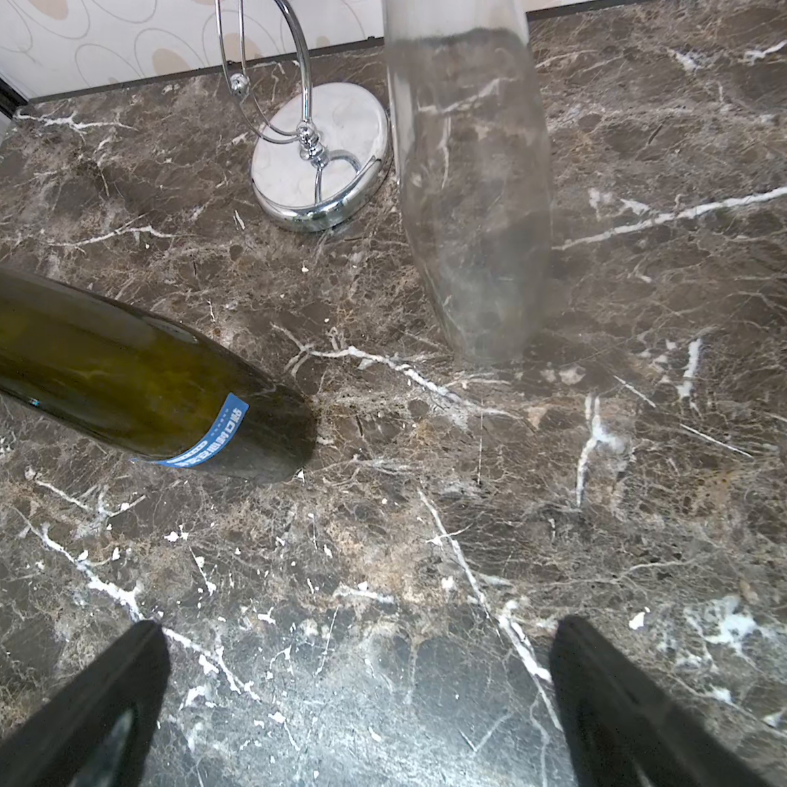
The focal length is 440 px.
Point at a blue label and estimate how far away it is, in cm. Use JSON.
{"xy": [208, 437], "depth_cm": 24.6}
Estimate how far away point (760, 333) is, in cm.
27.9
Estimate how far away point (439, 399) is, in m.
0.34
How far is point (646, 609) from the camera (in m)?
0.26
